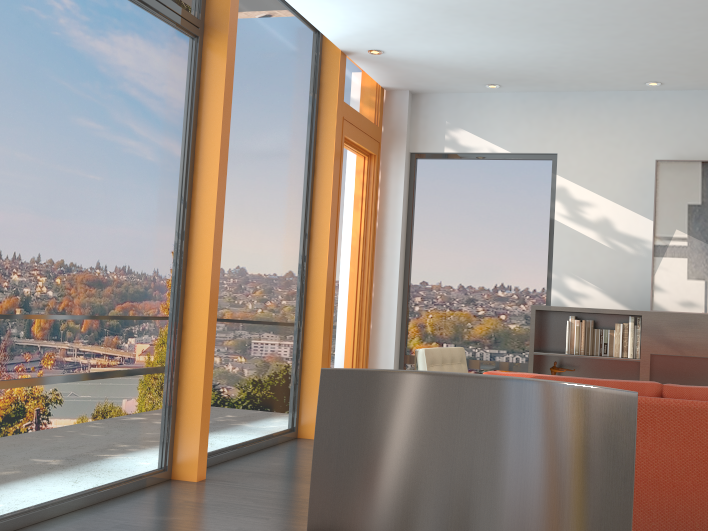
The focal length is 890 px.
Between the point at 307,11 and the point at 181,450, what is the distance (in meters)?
3.15

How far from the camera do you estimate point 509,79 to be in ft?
25.4

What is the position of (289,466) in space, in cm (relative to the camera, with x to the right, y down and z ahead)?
(-42, 131, 586)

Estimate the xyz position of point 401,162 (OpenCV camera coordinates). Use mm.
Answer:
(451, -976, 8369)

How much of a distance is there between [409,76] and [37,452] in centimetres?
491

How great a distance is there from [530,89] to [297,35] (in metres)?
2.38

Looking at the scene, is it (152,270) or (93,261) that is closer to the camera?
(93,261)

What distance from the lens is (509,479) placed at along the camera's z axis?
1.37 m

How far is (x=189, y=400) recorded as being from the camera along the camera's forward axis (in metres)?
5.27

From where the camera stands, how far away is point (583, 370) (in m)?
7.70

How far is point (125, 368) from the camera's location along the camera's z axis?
4.83m

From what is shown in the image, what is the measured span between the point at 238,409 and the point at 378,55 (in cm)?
312

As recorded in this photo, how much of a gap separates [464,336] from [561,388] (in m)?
6.99

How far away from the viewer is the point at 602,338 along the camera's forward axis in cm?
729

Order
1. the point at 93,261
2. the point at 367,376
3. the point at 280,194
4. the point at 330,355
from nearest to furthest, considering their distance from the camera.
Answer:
1. the point at 367,376
2. the point at 93,261
3. the point at 280,194
4. the point at 330,355

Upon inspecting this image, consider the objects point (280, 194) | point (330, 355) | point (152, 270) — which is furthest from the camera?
point (330, 355)

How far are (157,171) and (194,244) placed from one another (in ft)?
1.71

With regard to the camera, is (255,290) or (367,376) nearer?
(367,376)

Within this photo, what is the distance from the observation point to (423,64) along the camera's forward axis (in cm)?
747

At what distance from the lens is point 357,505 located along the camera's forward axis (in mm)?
1376

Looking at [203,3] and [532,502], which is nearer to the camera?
[532,502]

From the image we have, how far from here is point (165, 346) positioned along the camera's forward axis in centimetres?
521

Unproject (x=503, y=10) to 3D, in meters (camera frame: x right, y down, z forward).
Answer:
(1.02, -1.75, 6.00)
